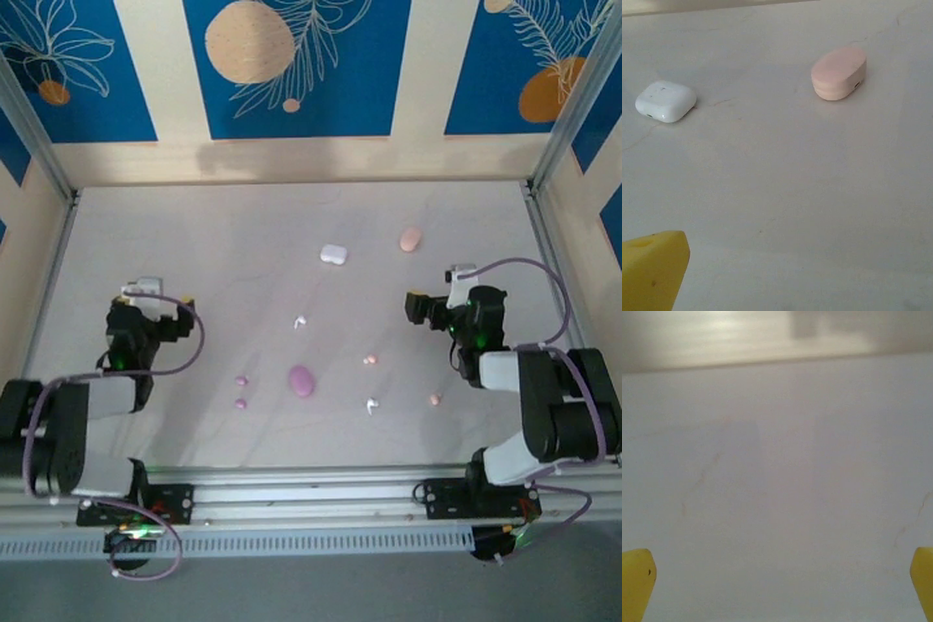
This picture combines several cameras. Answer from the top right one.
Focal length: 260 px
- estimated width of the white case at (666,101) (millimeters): 55
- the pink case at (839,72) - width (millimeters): 53
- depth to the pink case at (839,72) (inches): 9
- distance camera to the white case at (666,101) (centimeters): 25
